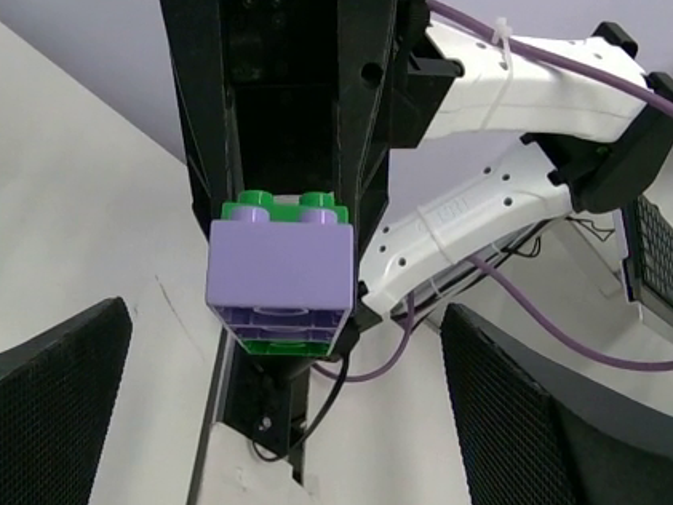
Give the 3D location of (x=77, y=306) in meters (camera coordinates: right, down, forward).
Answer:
(-0.214, 0.044, 0.507)

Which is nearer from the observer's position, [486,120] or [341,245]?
[341,245]

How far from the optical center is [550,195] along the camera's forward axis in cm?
50.7

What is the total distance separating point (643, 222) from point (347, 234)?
0.692 meters

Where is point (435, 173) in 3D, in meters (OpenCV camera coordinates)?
(0.133, -0.107, 0.848)

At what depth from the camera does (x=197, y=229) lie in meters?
0.707

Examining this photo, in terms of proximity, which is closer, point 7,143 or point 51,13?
point 7,143

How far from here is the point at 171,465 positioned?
0.483 metres

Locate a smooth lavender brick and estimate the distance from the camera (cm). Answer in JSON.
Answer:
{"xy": [280, 270], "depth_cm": 13.5}

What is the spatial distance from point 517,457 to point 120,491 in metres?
0.406

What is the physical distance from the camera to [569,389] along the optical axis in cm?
9.6

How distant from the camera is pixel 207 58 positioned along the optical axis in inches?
8.06

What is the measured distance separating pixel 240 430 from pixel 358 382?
252mm

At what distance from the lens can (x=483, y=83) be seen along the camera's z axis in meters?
0.383

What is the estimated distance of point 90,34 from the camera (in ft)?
2.307

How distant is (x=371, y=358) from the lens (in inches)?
32.63

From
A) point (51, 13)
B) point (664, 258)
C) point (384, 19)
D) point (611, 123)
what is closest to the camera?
point (384, 19)

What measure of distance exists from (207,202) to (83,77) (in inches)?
24.32
